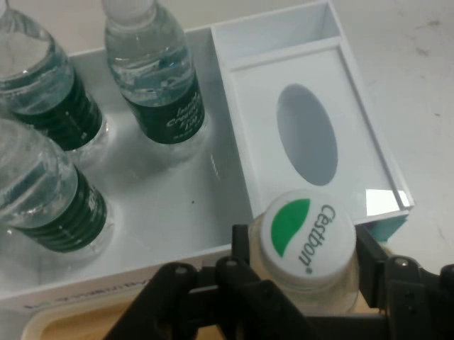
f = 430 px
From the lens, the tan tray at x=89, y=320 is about 34.9 cm away.
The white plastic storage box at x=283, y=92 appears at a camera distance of 33.9 cm.
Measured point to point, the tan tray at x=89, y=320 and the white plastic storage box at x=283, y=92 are 24.0 cm apart.
